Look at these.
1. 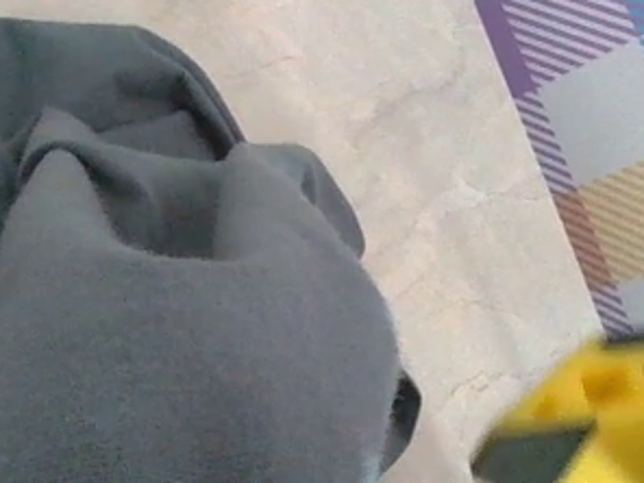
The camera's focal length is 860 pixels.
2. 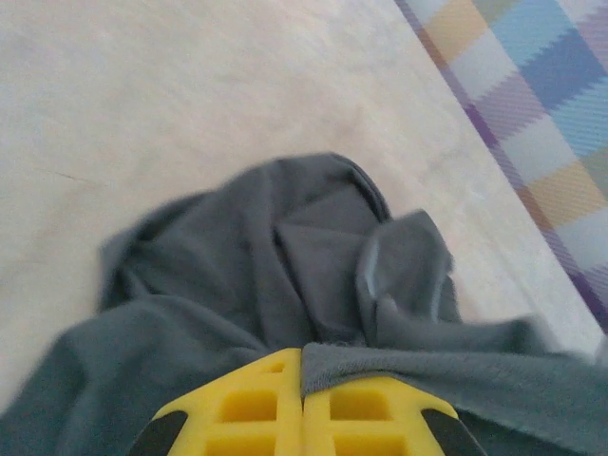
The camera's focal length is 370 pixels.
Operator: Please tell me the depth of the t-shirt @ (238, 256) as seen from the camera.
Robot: approximately 0.299 metres
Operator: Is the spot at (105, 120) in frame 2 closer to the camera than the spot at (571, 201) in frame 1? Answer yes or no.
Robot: yes
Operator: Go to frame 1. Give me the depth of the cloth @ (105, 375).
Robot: approximately 0.089 metres
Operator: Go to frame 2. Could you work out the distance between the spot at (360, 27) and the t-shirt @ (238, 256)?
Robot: approximately 0.442 metres
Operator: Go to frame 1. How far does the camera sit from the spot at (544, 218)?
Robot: approximately 0.633 metres
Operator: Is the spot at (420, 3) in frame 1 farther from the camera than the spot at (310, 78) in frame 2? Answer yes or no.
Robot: yes
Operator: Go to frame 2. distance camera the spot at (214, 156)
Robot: approximately 0.346 metres
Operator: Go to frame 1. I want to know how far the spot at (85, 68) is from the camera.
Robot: approximately 0.333 metres
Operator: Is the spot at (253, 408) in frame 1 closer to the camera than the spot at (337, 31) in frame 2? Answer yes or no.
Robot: yes
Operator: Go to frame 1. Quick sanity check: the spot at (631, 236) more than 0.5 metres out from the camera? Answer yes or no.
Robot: yes
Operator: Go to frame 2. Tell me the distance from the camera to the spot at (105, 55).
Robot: approximately 0.330 metres
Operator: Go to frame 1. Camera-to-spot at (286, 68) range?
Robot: approximately 0.472 metres
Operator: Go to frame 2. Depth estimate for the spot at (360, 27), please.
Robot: approximately 0.559 metres
